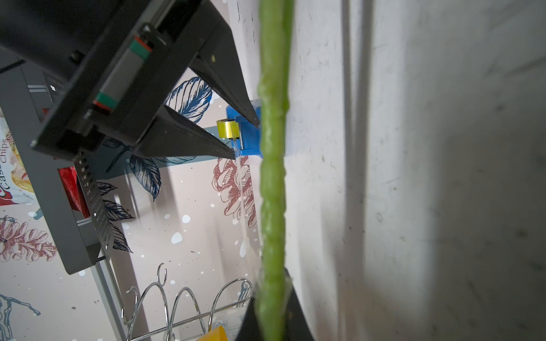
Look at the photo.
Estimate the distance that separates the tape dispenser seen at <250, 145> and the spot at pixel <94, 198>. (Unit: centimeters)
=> Just about 42.1 cm.
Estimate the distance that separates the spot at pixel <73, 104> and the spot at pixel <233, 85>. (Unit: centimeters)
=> Just about 7.4 cm.
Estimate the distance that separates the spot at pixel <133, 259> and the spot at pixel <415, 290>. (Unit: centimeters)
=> Just about 68.8 cm.
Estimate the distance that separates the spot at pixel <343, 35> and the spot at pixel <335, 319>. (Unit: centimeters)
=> Just about 17.0 cm.
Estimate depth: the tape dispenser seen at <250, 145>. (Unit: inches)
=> 7.5 in from the camera.
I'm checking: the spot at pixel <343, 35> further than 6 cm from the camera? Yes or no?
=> Yes
